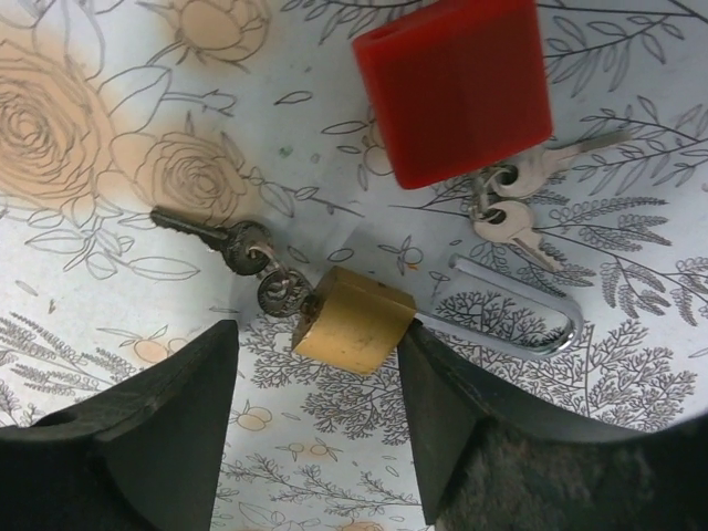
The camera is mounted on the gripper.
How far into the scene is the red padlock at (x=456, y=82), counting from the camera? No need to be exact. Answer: about 9 cm
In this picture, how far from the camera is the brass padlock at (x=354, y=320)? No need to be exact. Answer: about 13 cm
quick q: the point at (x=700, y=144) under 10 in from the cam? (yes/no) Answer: yes
